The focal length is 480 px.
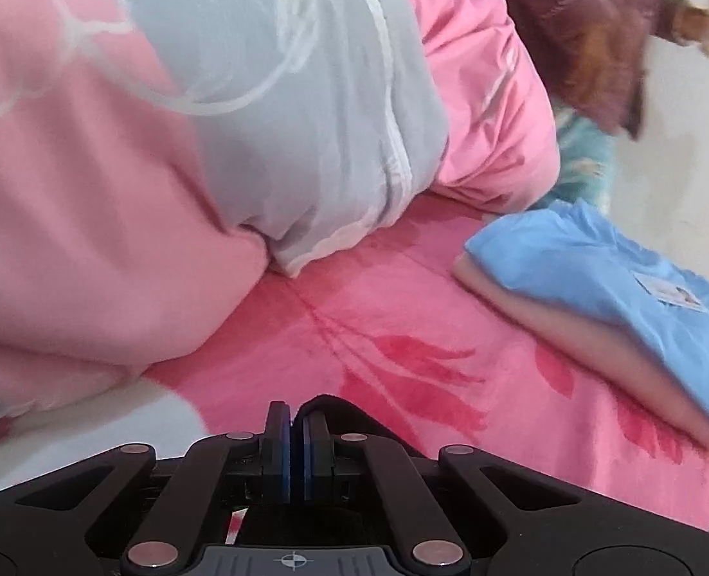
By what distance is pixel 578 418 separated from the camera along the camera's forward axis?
0.980ft

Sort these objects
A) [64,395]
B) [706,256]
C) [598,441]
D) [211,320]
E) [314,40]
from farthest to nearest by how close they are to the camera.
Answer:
1. [706,256]
2. [598,441]
3. [211,320]
4. [314,40]
5. [64,395]

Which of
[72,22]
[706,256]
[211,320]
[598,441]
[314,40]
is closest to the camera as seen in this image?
[72,22]

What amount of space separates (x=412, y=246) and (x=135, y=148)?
31.6 centimetres

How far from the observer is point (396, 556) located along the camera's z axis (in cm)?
6.3

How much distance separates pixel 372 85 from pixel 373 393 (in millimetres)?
178

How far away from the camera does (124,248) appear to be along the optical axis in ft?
0.552

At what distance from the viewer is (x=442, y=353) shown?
0.321m

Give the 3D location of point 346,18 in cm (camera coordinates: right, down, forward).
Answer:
(0.0, -14.1, 22.5)

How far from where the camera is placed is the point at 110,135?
0.137 m

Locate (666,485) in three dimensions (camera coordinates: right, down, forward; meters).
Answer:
(0.216, 0.129, 0.256)

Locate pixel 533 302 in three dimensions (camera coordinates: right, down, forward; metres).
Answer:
(0.141, 0.010, 0.360)

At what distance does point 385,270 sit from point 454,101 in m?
0.188

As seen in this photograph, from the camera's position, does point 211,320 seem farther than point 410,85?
No

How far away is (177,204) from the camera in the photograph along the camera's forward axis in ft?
0.604

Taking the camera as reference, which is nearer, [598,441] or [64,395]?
[64,395]

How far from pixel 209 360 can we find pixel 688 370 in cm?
32.8

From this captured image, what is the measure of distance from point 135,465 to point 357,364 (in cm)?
21.1

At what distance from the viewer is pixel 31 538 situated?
2.12 inches

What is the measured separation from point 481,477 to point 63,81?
0.149 m

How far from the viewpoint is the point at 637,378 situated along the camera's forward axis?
314 millimetres

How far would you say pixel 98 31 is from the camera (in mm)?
115

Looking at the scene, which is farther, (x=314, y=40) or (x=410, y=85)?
(x=410, y=85)
